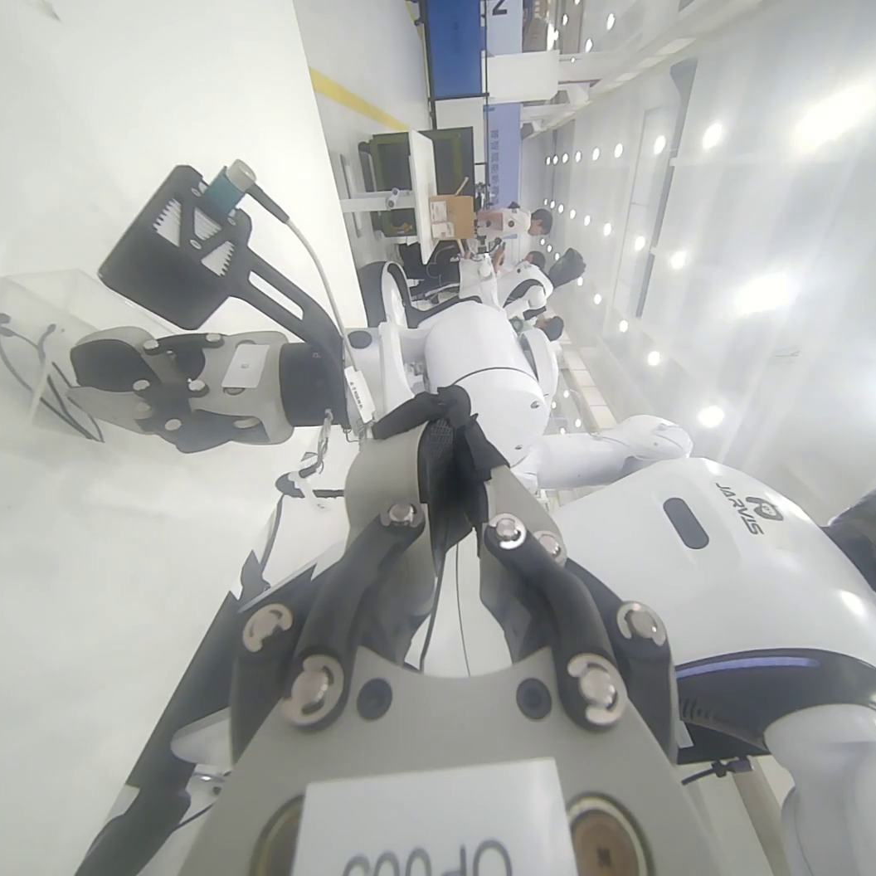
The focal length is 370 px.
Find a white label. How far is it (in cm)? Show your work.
Pixel: (496, 820)
Endpoints: (302, 817), (566, 817)
Size in pixels = 566 - 302 = 264 px
Real size: about 3.4 cm
Depth = focal length * real size / size in pixels = 370 * 3.4 / 264 = 4.8 cm
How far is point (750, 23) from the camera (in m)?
3.768
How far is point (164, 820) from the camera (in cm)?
63.1
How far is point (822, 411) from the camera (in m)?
3.462
